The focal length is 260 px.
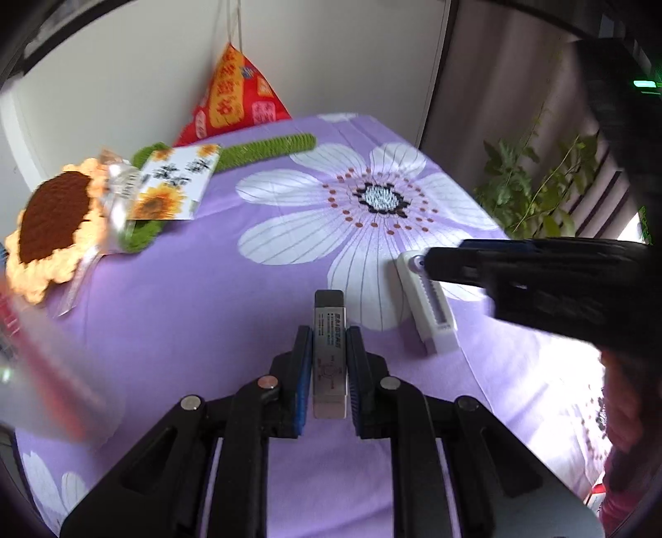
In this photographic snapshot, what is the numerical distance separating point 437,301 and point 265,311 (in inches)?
4.43

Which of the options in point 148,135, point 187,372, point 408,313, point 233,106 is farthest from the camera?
point 148,135

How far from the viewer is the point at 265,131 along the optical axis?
30.3cm

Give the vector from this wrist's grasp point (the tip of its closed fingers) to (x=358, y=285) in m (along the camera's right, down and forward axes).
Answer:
(0.018, -0.024, 0.045)

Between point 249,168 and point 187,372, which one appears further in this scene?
point 249,168

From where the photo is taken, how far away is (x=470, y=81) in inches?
19.37

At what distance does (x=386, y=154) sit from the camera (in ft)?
0.917

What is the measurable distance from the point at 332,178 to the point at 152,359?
0.740 ft

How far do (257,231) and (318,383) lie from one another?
13.5 cm

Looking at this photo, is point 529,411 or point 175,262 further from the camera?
point 175,262

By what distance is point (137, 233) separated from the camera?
0.161 m

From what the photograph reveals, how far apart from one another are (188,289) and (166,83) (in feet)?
1.513

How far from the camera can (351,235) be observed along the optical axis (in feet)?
0.663

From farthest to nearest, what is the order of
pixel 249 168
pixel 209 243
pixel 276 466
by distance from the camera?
1. pixel 249 168
2. pixel 209 243
3. pixel 276 466

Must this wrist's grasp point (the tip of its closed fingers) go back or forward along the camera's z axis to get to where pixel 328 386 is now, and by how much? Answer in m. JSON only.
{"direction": "back", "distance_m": 0.025}

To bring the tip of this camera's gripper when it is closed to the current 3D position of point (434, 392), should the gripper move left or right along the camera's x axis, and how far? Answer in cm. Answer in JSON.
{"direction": "right", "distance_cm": 6.2}

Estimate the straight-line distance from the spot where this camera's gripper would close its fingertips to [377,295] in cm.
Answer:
5.5

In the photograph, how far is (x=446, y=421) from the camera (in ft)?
0.206

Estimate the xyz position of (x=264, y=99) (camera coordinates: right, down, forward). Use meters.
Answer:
(-0.107, -0.269, 0.323)

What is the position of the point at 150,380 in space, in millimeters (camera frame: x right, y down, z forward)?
(-119, 72, 123)

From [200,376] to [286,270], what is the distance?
0.094m

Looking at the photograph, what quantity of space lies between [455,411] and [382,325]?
0.097m

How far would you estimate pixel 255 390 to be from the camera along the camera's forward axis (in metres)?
0.073

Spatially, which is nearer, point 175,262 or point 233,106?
point 175,262

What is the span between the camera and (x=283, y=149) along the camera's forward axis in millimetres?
258

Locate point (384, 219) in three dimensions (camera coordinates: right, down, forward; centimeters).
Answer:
(4.5, -4.4, 21.5)

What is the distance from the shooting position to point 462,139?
62.3 cm
